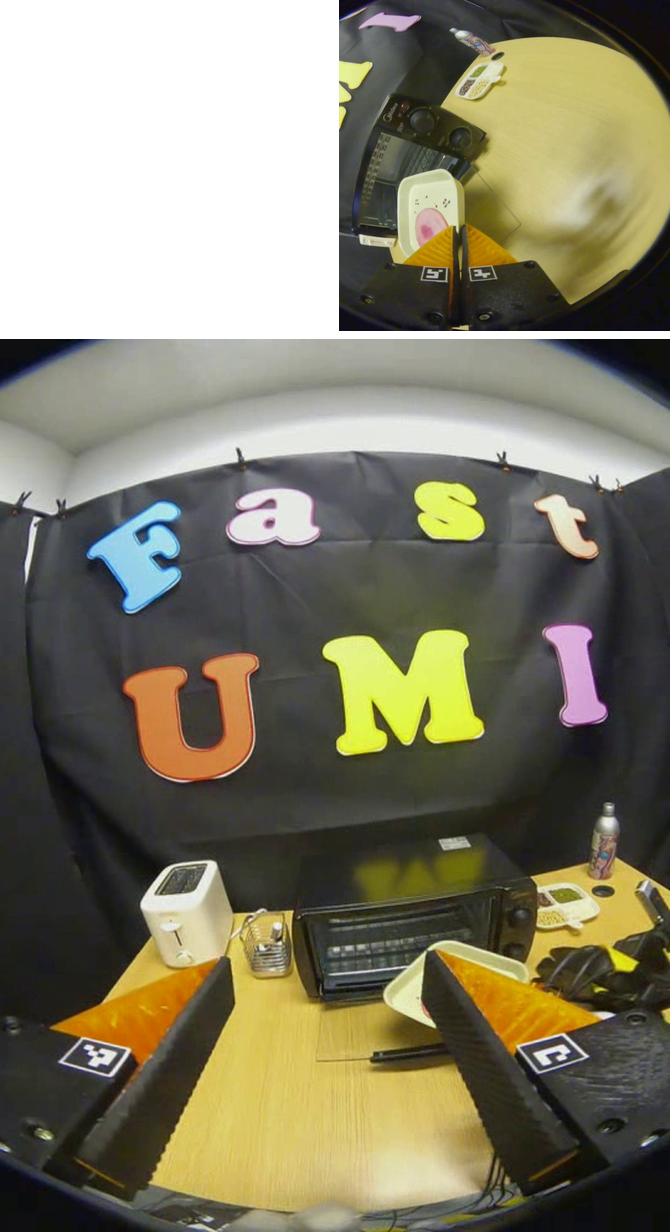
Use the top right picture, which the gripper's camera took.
Input: The spot at pixel (513, 189) closer than 20 in to the lens?
Output: yes
Input: The spot at pixel (458, 234) closer than 2 in to the lens?
Output: no
Input: The spot at pixel (571, 102) closer than 20 in to the lens?
Output: yes
Input: The divided snack tray at (480, 80) closer than 24 in to the lens?
Output: yes
